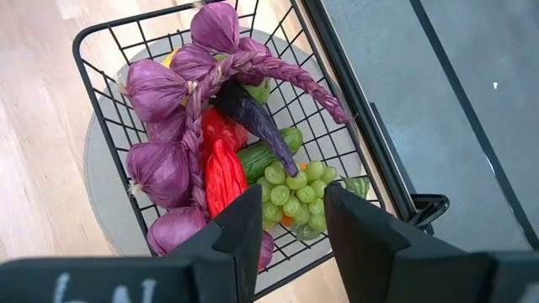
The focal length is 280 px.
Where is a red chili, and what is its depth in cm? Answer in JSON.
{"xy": [225, 175], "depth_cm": 24.9}
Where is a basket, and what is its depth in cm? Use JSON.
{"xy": [295, 259], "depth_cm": 38.4}
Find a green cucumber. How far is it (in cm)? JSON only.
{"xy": [257, 156], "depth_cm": 28.2}
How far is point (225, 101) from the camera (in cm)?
29.2
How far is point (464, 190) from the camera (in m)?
1.42
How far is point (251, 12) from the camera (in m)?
0.42
